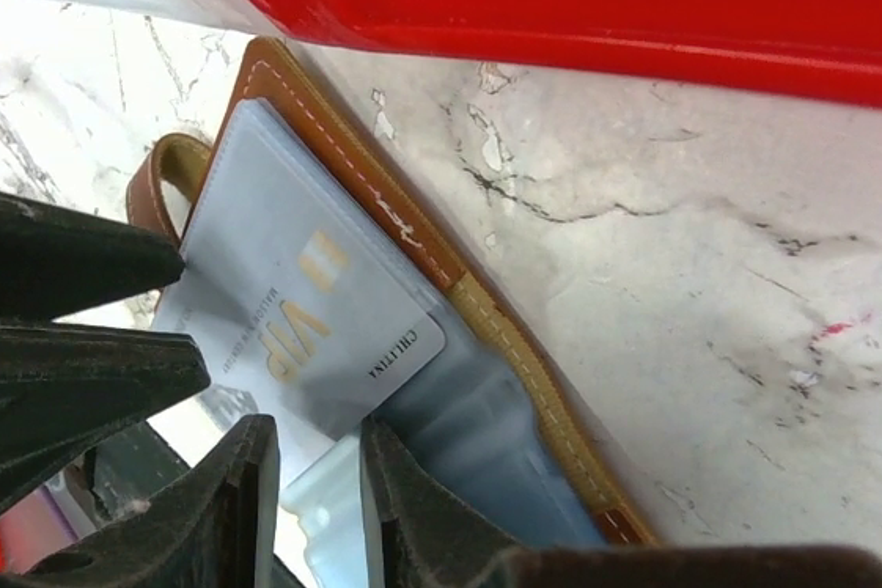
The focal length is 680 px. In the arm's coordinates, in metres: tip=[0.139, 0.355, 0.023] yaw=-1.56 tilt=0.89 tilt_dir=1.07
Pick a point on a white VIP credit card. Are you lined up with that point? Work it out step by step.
White VIP credit card: at (316, 335)
Spot straight below the gripper: (325, 426)
Gap right in the image ~ -0.001 m
Gap up in the image ~ 0.022 m
Image right, in the arm's axes = (cos(yaw), sin(yaw)) = (cos(-1.56), sin(-1.56)) = (0.011, -1.000)
Image up, in the arm's axes = (-sin(yaw), cos(yaw)) = (1.000, 0.011)
Move = gap right * image right + gap up * image up = -0.001 * (0.011, -1.000) + 0.022 * (1.000, 0.011) = (0.022, 0.001) m
Target = tip + move = (0.139, 0.355) + (0.022, 0.001) = (0.161, 0.356) m
Distance to move = sqrt(0.022**2 + 0.001**2) = 0.022 m
Lined up (within 0.02 m)? 0.022 >= 0.02, so no
